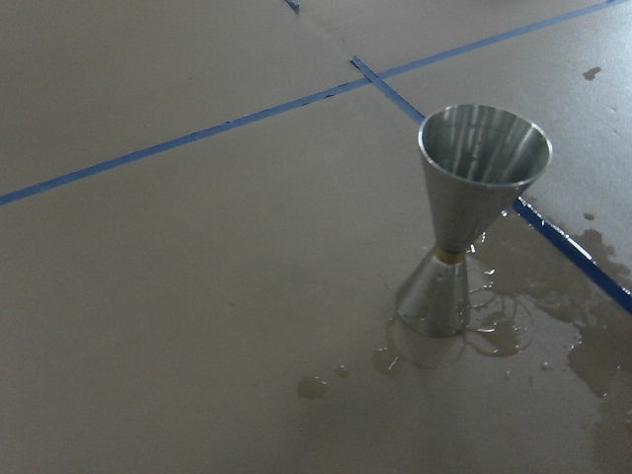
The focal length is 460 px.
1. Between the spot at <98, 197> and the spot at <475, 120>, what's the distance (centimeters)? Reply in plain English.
Measured in 3D, the distance from the spot at <98, 197> to the spot at <475, 120> is 25.7 cm.
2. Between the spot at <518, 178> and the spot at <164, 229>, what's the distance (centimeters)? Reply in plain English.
Measured in 3D, the distance from the spot at <518, 178> to the spot at <164, 229> is 21.7 cm.
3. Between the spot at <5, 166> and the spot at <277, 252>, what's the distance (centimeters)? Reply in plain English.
Measured in 3D, the distance from the spot at <5, 166> to the spot at <277, 252> is 23.2 cm.
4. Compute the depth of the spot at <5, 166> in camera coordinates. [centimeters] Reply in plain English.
The spot at <5, 166> is at a depth of 34.9 cm.
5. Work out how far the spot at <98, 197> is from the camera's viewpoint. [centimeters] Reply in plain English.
The scene depth at the spot at <98, 197> is 32.3 cm.
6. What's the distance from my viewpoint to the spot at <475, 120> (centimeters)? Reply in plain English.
The spot at <475, 120> sits 19.1 cm from the camera.
